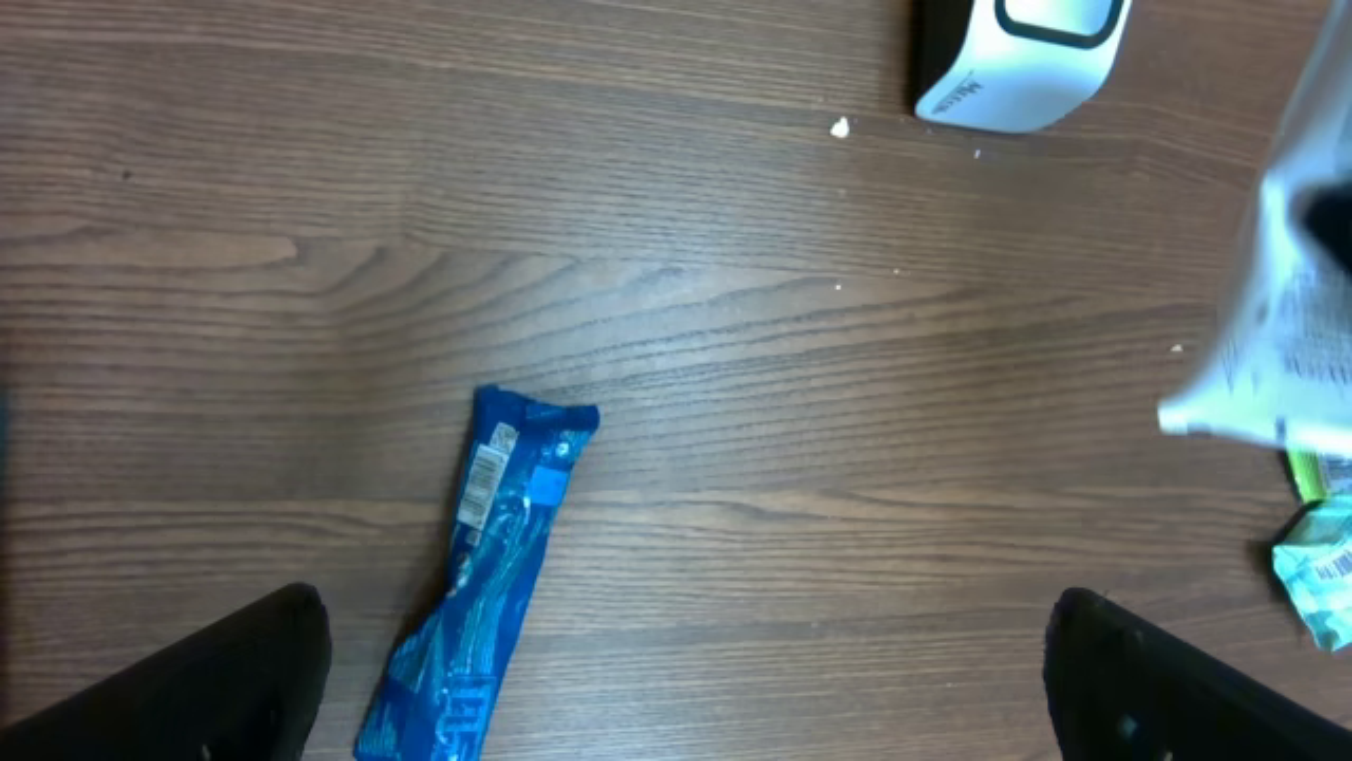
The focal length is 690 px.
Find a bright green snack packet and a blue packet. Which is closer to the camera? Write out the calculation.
Bright green snack packet: at (1312, 557), depth ≈ 43.5 cm
Blue packet: at (429, 711), depth ≈ 30.9 cm
Compare the depths: 30.9 < 43.5
Closer: blue packet
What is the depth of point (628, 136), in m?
0.36
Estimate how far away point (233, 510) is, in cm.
31.6
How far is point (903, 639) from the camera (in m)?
0.40
